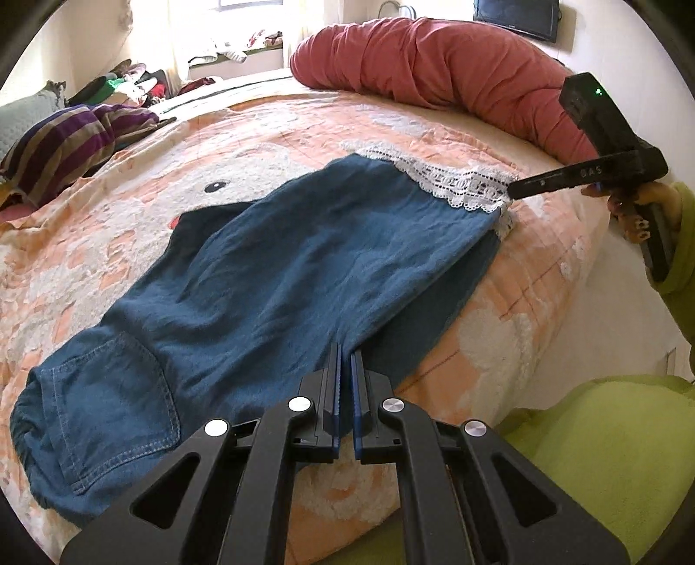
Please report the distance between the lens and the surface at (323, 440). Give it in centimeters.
6.9
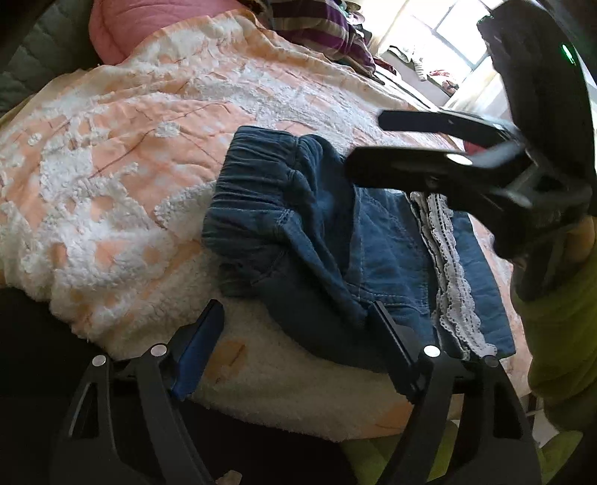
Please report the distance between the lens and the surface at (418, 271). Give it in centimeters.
17.6
